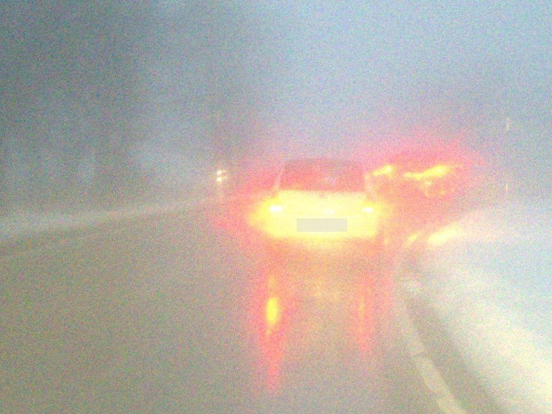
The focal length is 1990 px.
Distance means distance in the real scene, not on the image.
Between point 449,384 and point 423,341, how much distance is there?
2840mm

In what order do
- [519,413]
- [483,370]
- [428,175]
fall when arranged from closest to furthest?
[519,413]
[483,370]
[428,175]

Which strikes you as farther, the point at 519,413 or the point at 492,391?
the point at 492,391

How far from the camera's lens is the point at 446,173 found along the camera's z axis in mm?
49116

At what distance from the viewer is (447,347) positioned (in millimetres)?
15372

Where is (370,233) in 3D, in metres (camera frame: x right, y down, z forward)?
(1.24, 0.35, 26.14)

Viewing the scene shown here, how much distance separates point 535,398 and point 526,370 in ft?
4.82

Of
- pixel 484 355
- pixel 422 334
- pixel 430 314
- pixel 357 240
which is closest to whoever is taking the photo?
pixel 484 355

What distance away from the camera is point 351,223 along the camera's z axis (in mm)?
26116

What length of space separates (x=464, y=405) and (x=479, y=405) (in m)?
0.16

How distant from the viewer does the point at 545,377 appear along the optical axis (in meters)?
13.4

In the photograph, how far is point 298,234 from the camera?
26.2 m

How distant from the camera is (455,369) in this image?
45.1ft

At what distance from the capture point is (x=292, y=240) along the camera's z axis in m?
26.2

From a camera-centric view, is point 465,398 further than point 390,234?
No

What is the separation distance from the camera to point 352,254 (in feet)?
85.5

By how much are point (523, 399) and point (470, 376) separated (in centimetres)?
101

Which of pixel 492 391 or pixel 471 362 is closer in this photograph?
pixel 492 391

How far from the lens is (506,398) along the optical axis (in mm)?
12524

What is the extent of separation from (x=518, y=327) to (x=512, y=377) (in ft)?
8.89

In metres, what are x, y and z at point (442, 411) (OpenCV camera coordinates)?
(0.97, 1.18, 11.63)

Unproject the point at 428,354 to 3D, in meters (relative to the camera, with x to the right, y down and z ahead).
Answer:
(1.13, 1.09, 14.82)

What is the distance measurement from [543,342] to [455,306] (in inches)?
168
